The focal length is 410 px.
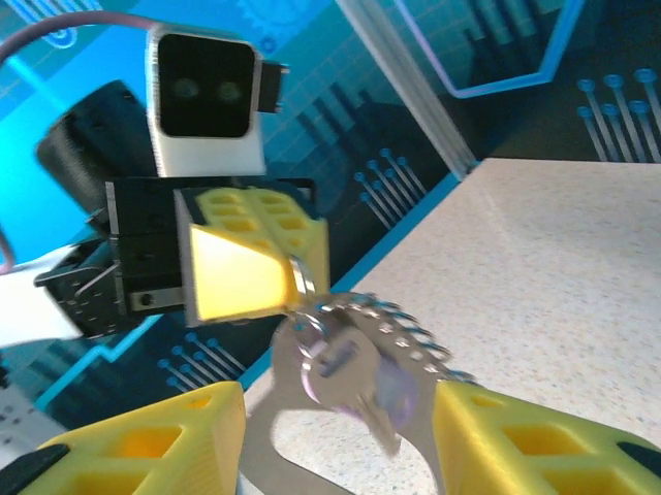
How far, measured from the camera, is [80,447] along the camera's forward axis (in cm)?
6.4

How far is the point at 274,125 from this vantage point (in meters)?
0.749

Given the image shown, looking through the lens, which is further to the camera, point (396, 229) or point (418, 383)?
point (396, 229)

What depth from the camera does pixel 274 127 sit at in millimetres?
750

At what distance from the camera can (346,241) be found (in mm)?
852

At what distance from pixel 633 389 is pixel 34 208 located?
836 millimetres

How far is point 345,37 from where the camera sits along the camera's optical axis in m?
0.751

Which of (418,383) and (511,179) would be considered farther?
(511,179)

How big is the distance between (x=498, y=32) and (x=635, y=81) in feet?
0.625

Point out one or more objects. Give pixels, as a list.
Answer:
- keyring (340, 363)
- beaded chain (408, 334)

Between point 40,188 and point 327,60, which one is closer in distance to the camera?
point 40,188

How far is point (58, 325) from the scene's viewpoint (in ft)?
0.937

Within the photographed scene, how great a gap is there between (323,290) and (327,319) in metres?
0.022

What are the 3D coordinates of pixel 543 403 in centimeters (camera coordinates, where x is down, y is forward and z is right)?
(14.7, 38.7, 20.4)

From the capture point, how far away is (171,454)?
2.43 inches

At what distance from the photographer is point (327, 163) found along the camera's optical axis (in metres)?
0.798

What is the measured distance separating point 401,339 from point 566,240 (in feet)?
1.576

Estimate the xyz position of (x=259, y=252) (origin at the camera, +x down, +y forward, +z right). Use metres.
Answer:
(0.000, 0.128, -0.023)
